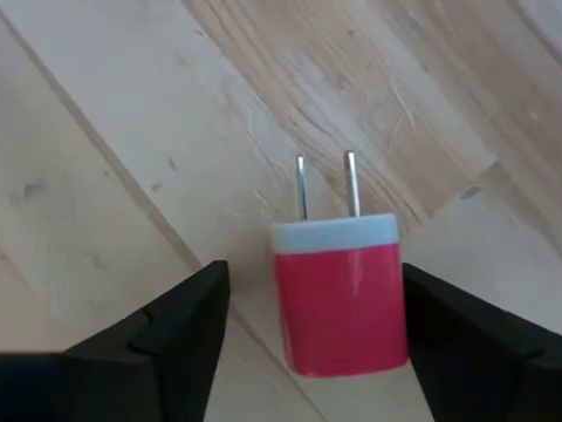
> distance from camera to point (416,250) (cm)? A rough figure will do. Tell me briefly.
From the lens, point (416,250) is about 11 centimeters away.
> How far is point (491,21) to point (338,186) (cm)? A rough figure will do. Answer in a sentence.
The actual distance between point (491,21) and point (338,186) is close to 7 centimeters.
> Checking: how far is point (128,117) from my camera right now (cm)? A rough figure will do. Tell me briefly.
The picture puts point (128,117) at a depth of 11 centimeters.
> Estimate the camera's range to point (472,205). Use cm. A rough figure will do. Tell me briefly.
In camera coordinates, point (472,205) has a depth of 11 centimeters.
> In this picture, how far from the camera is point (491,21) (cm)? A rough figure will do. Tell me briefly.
The depth at point (491,21) is 11 centimeters.
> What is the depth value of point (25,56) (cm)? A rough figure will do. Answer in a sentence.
The distance between the camera and point (25,56) comes out to 11 centimeters.
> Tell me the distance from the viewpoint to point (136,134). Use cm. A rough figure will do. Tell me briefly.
Point (136,134) is at a depth of 11 centimeters.
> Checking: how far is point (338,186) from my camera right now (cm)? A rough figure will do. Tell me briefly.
The z-distance from the camera to point (338,186) is 11 centimeters.
